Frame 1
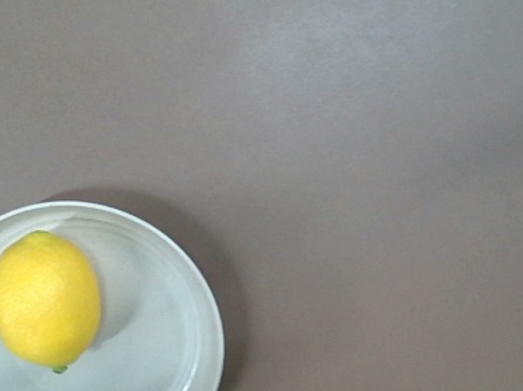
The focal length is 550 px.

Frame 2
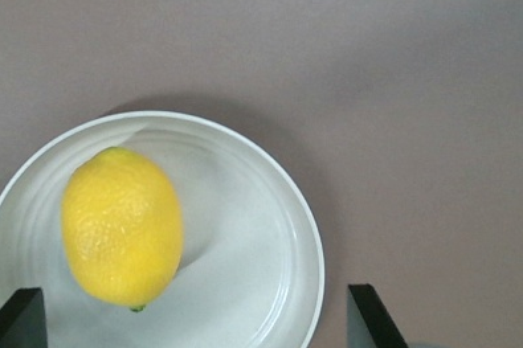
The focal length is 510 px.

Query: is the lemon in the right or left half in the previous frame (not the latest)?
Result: left
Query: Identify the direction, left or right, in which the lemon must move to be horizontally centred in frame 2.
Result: right
